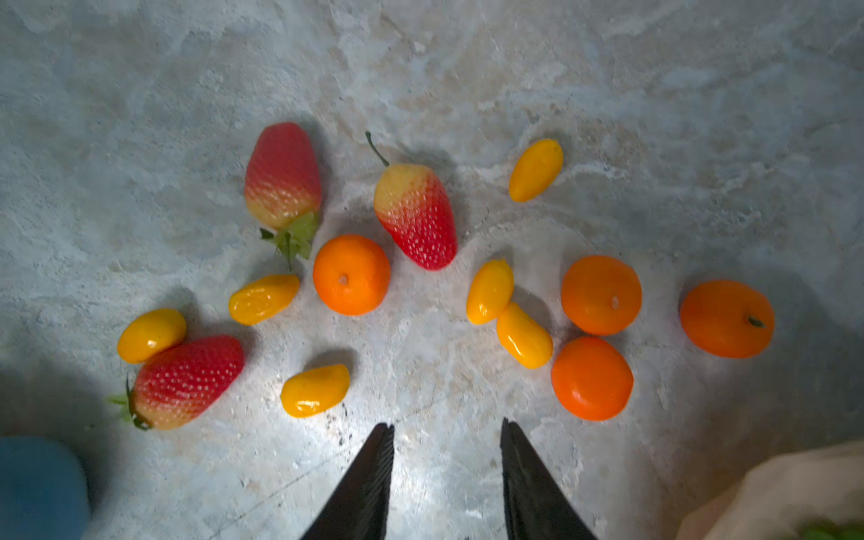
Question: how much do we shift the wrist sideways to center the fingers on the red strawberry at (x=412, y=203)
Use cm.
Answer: left by 1.6 cm

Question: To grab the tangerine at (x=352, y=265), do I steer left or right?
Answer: left

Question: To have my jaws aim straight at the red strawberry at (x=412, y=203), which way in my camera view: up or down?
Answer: up

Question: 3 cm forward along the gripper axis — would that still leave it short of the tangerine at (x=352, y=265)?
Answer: yep

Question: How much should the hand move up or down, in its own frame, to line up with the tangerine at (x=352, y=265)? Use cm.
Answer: up by 1.6 cm

